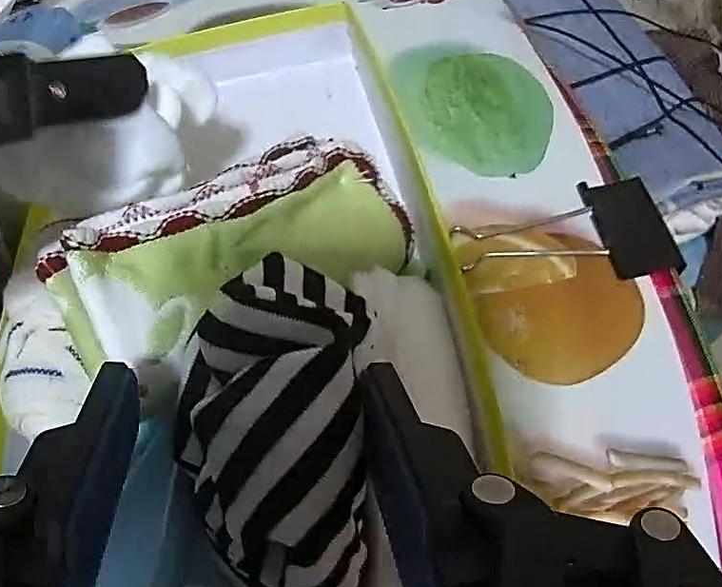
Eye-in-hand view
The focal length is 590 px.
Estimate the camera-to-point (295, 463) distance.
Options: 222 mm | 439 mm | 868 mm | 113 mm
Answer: 113 mm
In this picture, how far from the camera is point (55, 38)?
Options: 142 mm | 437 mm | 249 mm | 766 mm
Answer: 249 mm
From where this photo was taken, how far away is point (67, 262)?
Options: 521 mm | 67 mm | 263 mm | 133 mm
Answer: 133 mm
